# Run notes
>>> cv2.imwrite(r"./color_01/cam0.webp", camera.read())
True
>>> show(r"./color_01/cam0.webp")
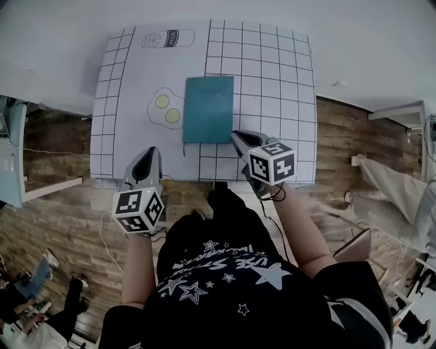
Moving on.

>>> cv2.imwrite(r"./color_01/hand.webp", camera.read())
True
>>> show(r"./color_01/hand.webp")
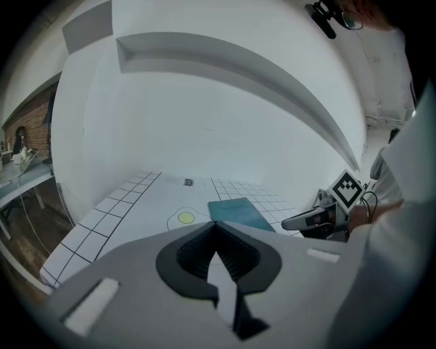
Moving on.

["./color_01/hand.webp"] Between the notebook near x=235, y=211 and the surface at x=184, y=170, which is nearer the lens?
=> The notebook near x=235, y=211
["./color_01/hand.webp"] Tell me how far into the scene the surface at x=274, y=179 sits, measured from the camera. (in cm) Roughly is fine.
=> 75 cm
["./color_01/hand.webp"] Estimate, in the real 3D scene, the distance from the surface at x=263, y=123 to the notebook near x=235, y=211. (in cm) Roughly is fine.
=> 56 cm
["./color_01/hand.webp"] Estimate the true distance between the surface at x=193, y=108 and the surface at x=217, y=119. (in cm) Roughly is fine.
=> 14 cm
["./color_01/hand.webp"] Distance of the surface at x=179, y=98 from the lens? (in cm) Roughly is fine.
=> 44 cm
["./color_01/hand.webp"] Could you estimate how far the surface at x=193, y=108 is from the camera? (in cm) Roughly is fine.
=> 47 cm
